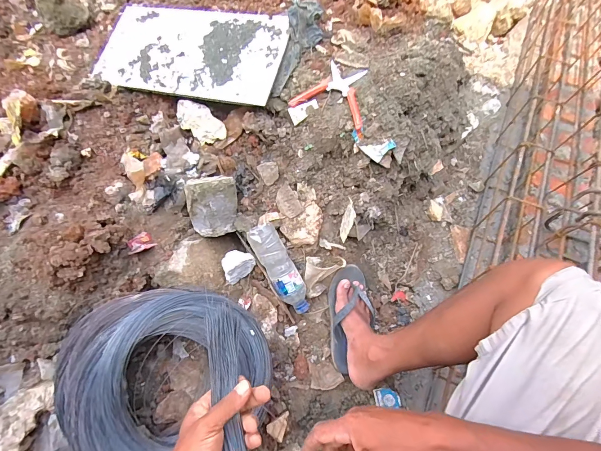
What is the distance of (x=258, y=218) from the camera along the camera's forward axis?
0.782 m

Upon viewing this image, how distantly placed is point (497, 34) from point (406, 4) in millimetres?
643

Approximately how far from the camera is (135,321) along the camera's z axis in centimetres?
60.1

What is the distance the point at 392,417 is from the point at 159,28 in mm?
965

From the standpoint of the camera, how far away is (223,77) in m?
0.753

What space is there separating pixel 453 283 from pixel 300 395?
0.477 meters

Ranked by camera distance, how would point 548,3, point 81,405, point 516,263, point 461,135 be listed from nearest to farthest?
point 516,263, point 81,405, point 461,135, point 548,3

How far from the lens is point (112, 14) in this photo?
95.5 cm

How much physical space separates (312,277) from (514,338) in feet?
1.327

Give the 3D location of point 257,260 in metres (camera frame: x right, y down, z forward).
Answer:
(-0.096, 0.079, 0.739)

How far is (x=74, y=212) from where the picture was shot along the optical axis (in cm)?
71.7

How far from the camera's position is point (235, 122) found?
799 millimetres

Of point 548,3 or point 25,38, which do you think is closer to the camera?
point 25,38

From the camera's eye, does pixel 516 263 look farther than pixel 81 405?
No

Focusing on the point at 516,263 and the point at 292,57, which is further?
the point at 292,57

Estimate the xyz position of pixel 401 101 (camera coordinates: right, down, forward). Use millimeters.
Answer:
(217, -266, 706)

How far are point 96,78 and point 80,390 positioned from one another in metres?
0.710

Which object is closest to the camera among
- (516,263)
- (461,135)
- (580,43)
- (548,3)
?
(516,263)

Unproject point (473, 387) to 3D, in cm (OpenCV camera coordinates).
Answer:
(23.5, 22.0, 44.6)

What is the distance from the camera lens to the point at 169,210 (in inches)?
29.82

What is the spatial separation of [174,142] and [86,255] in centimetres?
31.1

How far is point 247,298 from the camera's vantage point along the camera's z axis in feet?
2.507

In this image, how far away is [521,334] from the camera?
423 mm
